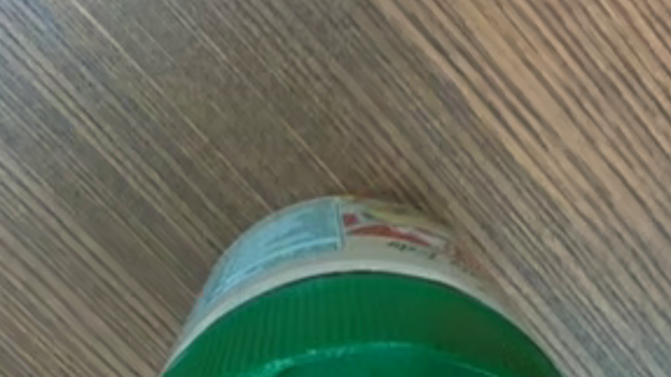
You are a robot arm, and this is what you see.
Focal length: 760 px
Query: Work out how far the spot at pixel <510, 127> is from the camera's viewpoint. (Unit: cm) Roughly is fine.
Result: ~16 cm
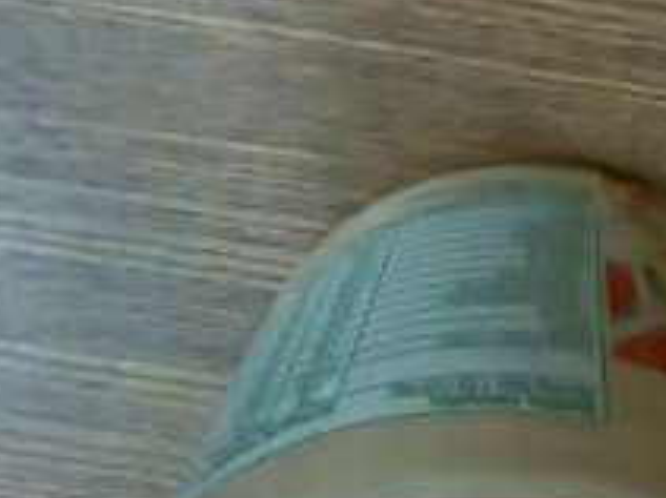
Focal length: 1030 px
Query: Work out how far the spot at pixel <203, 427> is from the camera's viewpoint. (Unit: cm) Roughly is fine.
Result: ~15 cm
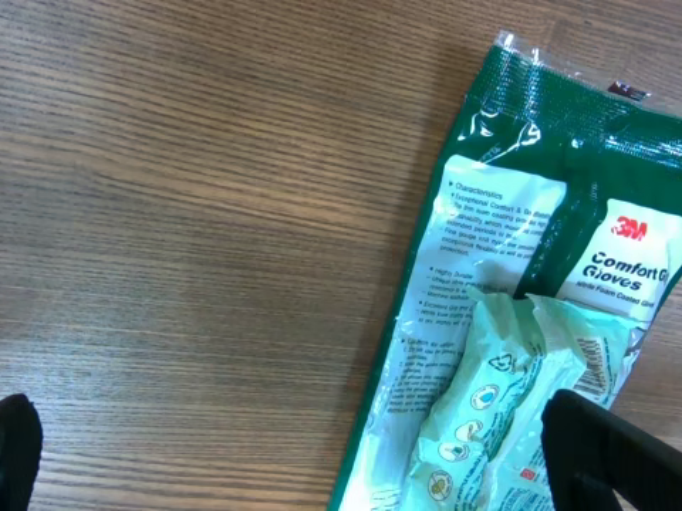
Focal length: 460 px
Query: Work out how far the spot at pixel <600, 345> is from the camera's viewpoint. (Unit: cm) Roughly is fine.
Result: ~20 cm
